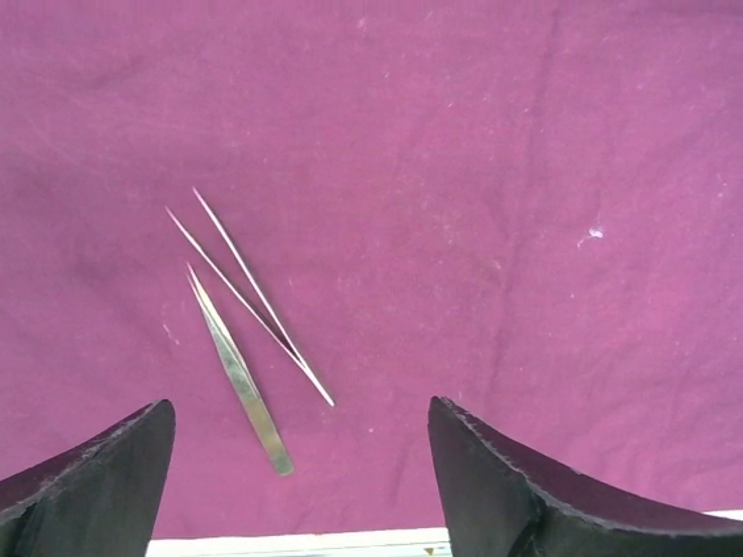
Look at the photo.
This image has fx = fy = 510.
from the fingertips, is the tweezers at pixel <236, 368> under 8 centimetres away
No
